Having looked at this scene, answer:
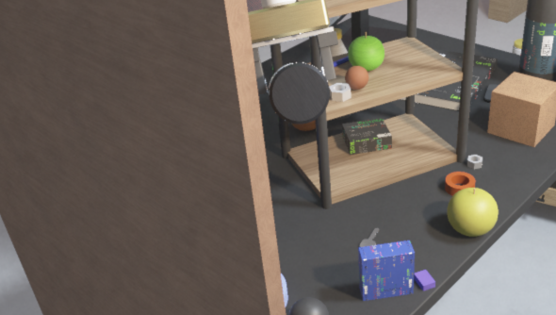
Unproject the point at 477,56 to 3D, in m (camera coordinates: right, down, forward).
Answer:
(0.471, -0.239, 1.514)

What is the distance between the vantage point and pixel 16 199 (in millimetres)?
1143

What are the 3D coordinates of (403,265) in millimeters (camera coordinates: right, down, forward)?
(178, 153, 911)

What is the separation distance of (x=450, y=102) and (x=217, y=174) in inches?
35.12

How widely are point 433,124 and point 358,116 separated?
16.0 centimetres

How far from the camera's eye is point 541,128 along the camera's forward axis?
4.001 feet

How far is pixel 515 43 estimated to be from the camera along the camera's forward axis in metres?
2.35

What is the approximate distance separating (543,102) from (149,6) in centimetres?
87.5

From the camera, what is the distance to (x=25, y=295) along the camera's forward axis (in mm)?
2364

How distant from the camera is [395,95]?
1074mm

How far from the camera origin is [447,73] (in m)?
1.11

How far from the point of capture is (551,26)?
4.321 ft

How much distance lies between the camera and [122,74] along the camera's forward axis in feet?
2.06

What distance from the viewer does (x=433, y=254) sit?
101.0 centimetres

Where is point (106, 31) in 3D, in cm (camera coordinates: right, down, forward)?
(-16.0, -11.7, 61.2)

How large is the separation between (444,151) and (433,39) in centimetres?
54.8
